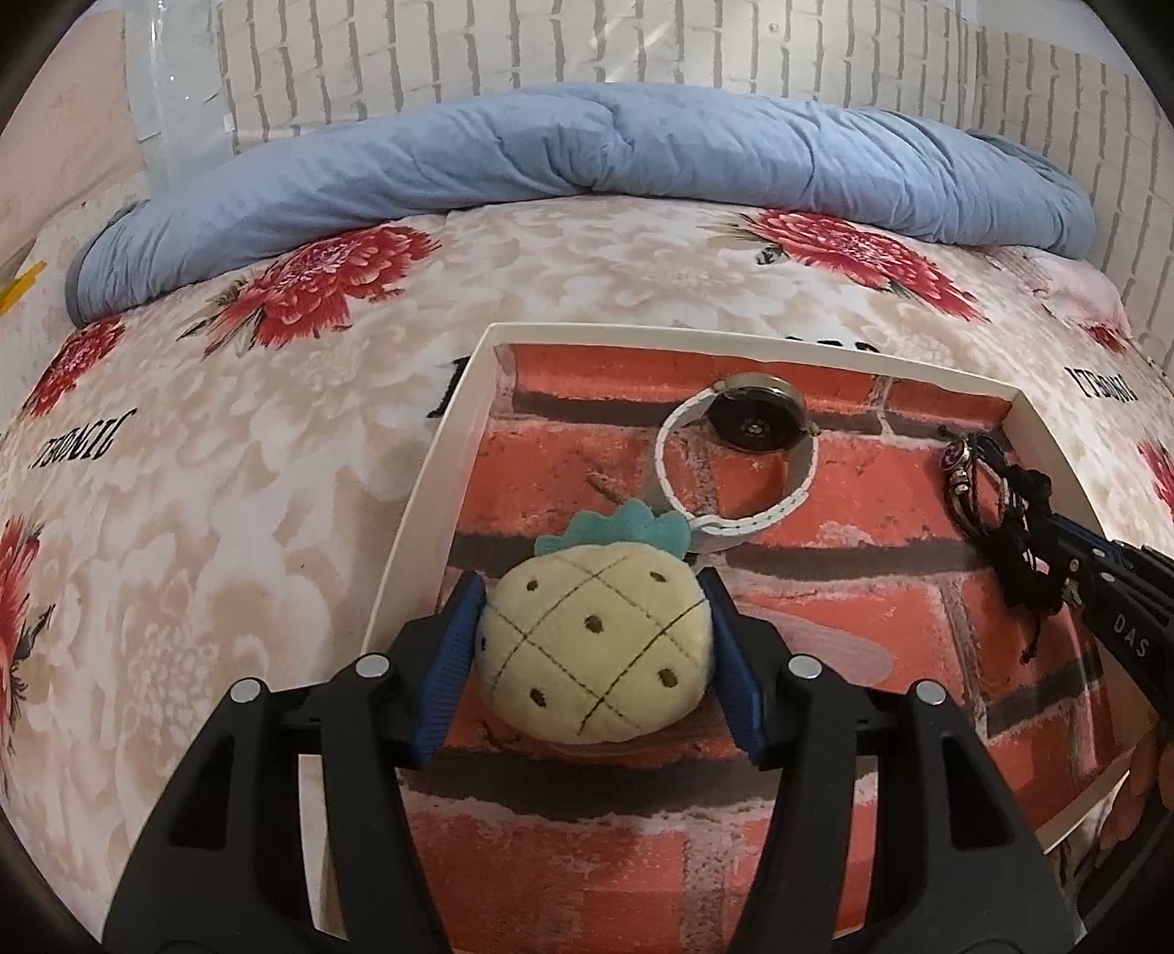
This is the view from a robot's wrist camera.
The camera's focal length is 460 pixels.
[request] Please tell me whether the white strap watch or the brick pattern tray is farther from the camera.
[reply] white strap watch
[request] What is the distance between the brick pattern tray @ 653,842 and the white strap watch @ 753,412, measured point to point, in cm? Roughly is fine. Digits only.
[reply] 16
